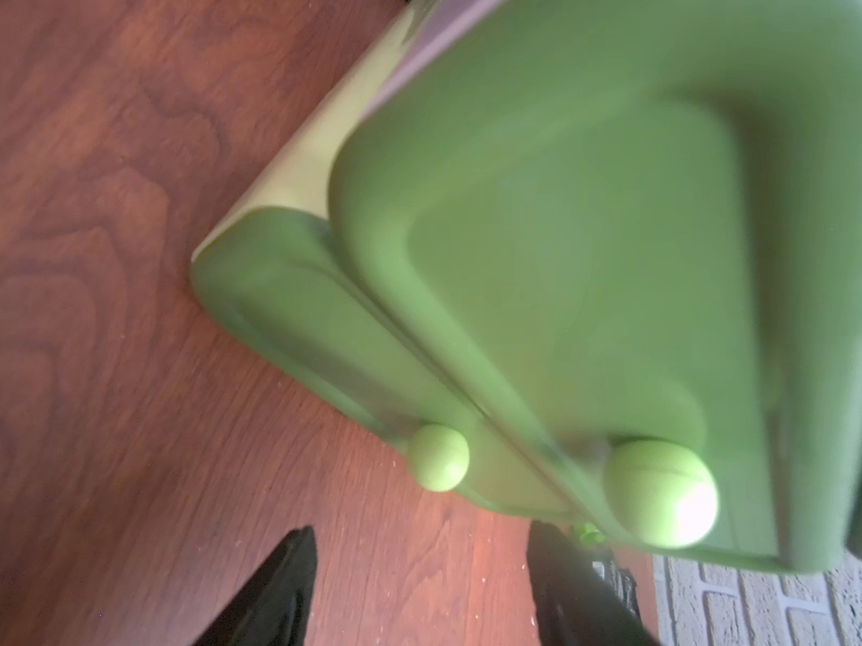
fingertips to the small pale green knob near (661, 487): 5.6 cm
